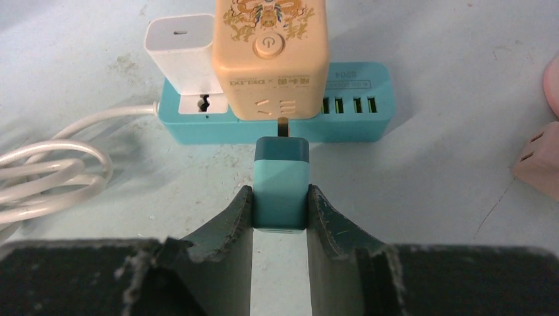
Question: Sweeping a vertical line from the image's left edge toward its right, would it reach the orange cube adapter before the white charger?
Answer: no

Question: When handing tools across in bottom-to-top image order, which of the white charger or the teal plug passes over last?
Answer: the white charger

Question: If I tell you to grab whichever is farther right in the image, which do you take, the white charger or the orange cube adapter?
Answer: the orange cube adapter

